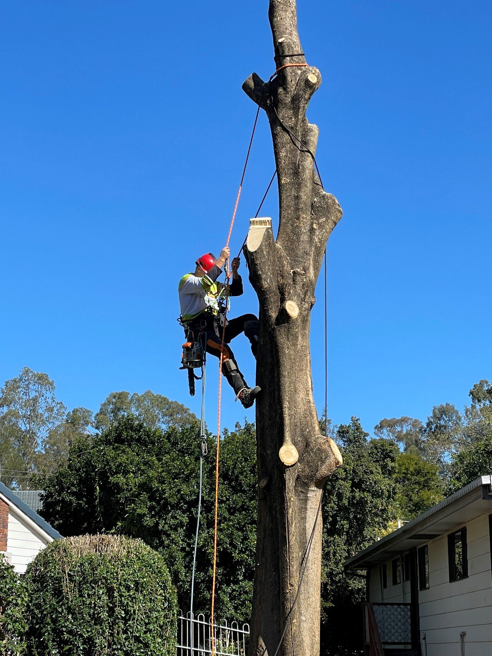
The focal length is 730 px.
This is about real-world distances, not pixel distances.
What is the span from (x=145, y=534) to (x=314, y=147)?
12624mm

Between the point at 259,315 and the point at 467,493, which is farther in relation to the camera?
the point at 467,493

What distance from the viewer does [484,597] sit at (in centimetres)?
1143

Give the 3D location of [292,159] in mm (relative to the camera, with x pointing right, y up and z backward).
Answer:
(403, 1472, -6359)

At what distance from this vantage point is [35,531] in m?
13.8

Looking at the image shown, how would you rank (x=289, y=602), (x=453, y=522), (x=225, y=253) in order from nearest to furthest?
(x=289, y=602) → (x=225, y=253) → (x=453, y=522)

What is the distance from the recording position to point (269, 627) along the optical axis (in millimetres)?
5398

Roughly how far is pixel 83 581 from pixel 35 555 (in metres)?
3.08

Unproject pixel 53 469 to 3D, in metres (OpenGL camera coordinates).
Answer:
(-12.73, -9.35, -48.25)

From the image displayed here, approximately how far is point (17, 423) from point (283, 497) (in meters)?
52.1

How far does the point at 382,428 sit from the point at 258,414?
73.8m

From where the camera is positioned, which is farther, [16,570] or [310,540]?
[16,570]

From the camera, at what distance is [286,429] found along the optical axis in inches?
213

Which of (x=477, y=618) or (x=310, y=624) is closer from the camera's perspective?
(x=310, y=624)

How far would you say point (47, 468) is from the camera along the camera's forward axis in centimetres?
5212

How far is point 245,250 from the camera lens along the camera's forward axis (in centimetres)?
573

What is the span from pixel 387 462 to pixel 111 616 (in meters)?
16.2

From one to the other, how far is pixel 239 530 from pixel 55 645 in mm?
6856

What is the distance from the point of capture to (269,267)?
575cm

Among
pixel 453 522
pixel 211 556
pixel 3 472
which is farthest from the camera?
pixel 3 472

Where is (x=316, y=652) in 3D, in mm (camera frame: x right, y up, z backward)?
(500, -2308, -5180)

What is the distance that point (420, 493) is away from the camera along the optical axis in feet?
150

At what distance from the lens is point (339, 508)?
20.5 metres
